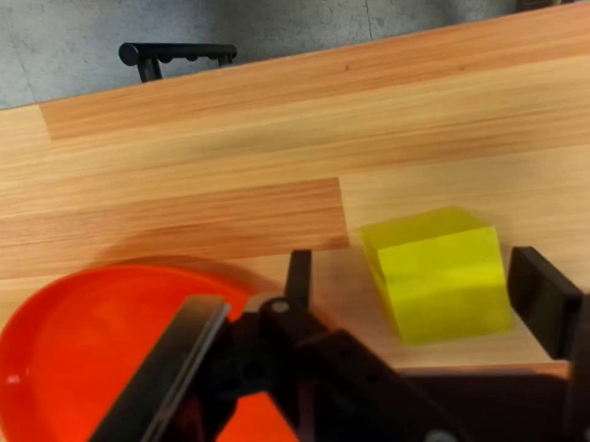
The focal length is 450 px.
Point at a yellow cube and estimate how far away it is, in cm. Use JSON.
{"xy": [432, 249], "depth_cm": 15.0}
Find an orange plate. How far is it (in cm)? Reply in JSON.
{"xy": [83, 330], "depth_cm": 22.0}
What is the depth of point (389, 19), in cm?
73.7
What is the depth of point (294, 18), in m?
0.751
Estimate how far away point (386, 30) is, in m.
0.741
